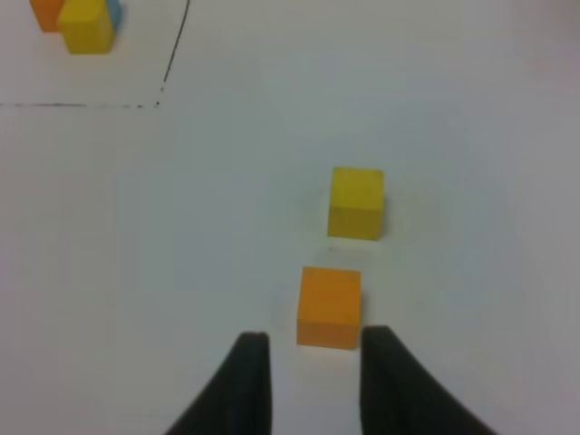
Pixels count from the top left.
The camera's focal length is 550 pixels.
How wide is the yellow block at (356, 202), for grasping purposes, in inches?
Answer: About 1.6 inches
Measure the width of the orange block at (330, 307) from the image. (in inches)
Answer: About 1.6 inches
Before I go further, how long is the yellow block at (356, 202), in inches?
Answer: About 2.2 inches
